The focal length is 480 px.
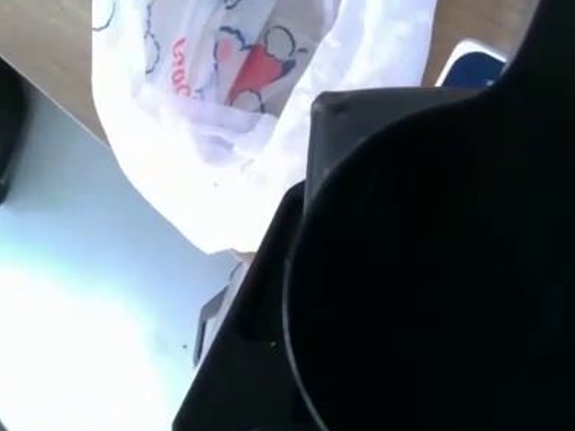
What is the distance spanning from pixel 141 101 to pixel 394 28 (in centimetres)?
16.5

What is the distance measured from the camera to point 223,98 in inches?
13.77

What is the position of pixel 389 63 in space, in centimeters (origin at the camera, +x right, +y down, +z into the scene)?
(5.2, -7.7, 23.6)

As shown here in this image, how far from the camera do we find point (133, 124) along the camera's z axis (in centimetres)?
29.6

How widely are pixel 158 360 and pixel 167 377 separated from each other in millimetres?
62

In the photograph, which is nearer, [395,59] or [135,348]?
[395,59]

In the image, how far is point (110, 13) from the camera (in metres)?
0.324

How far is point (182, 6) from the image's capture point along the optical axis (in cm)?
33.8

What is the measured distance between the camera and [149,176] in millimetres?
278

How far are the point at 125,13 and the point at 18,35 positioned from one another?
0.593 ft

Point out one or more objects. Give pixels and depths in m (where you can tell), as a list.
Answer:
- bag (221,89): 0.351 m
- scanner (471,65)

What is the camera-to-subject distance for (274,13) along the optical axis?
345 millimetres

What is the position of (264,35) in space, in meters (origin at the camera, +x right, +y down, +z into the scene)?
(-0.015, -0.129, 0.346)

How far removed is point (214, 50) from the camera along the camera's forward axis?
35.1 centimetres

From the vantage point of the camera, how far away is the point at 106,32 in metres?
0.320

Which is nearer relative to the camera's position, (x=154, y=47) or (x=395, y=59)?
(x=395, y=59)

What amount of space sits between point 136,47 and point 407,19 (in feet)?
0.598

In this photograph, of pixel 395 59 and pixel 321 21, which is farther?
pixel 321 21
